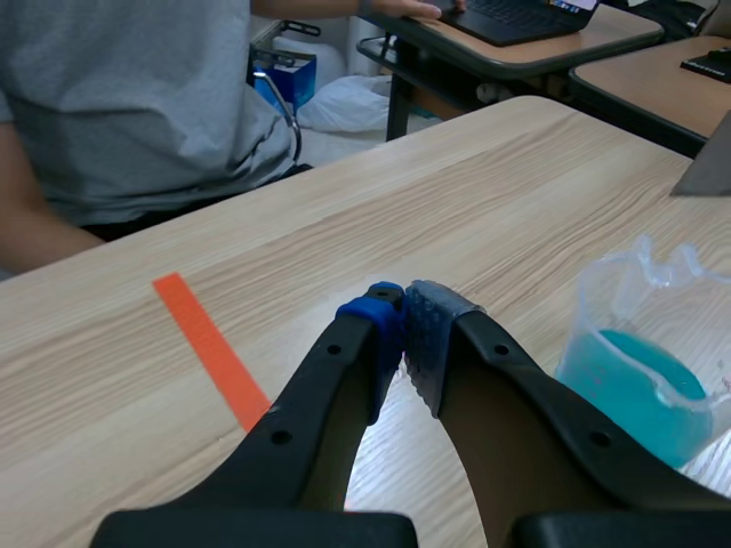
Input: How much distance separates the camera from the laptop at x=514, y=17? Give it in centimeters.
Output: It's 83.1 cm away.
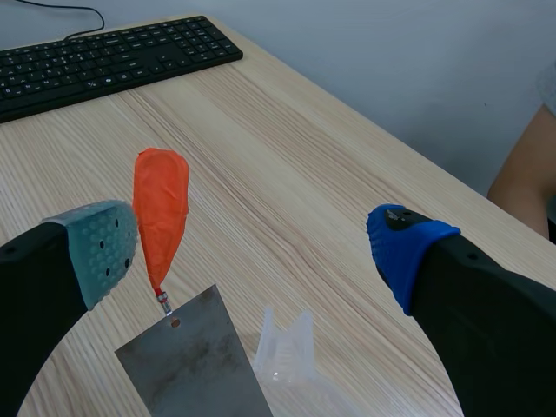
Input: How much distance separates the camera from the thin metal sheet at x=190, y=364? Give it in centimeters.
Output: It's 13.4 cm away.
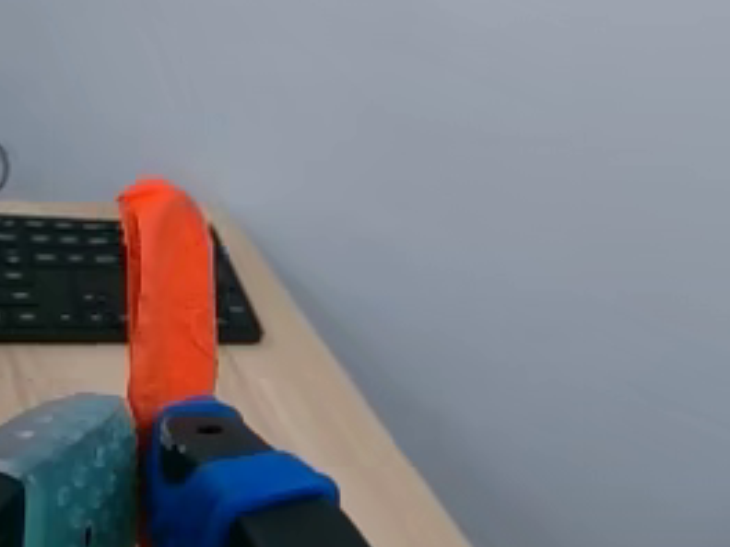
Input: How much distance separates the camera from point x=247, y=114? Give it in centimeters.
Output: It's 79.1 cm away.
